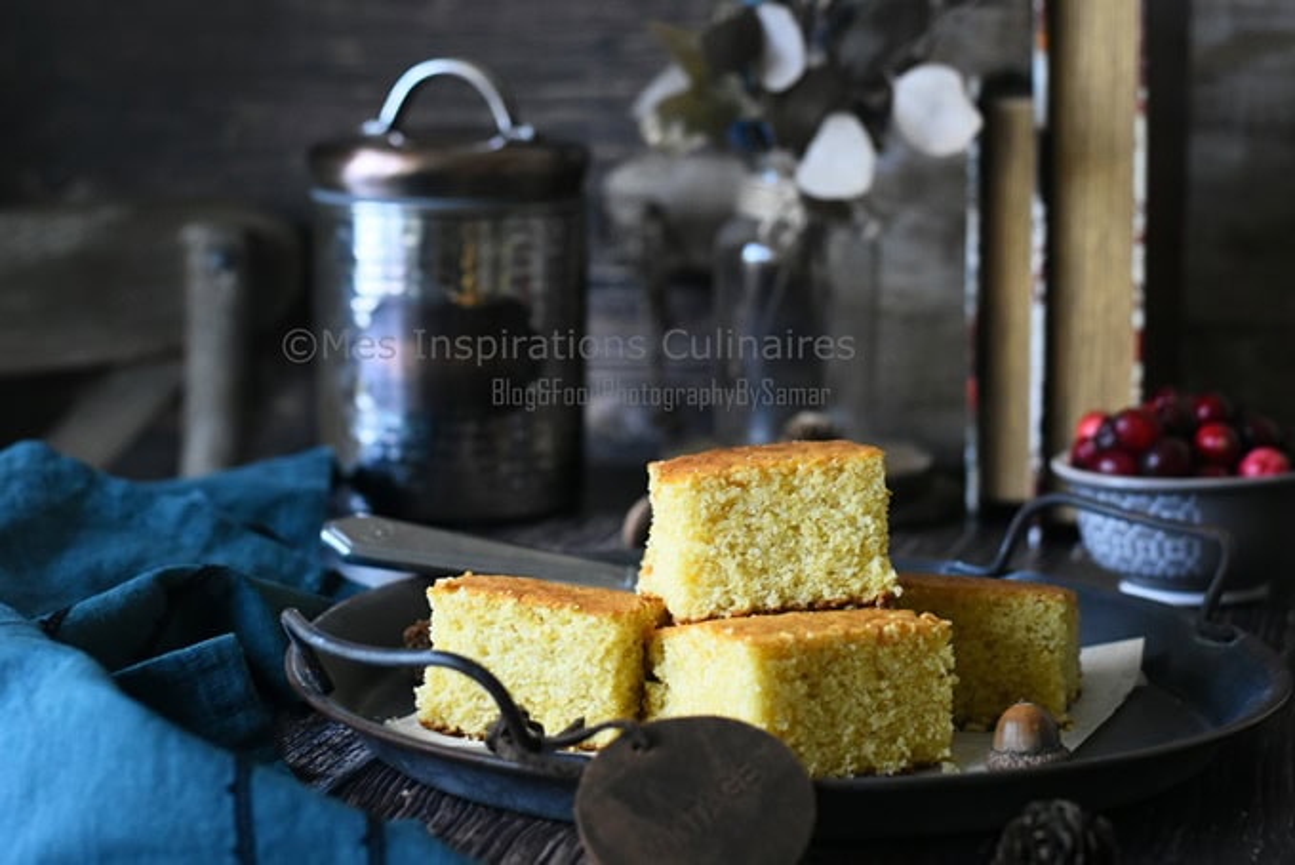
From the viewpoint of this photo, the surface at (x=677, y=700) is 658 millimeters away.
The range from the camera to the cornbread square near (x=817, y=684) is 639 millimeters.
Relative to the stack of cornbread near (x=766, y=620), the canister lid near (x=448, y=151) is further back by 263 millimeters.
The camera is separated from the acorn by 654 millimeters.
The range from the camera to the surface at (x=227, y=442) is 1096 millimeters.
